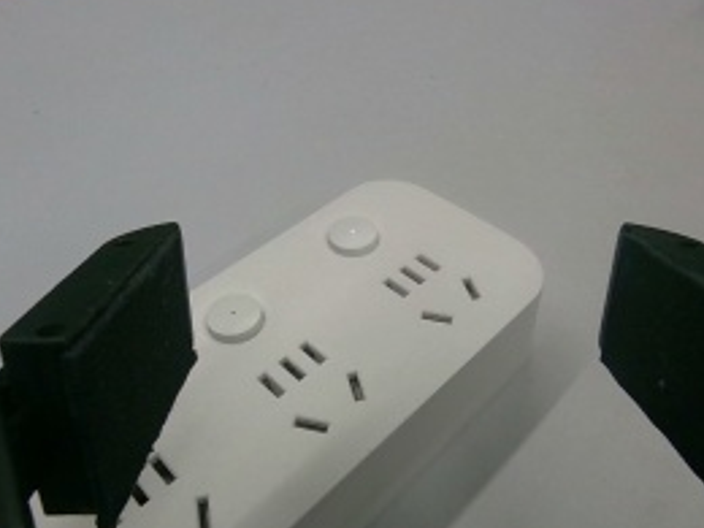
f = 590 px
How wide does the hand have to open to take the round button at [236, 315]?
Something like 15 millimeters.
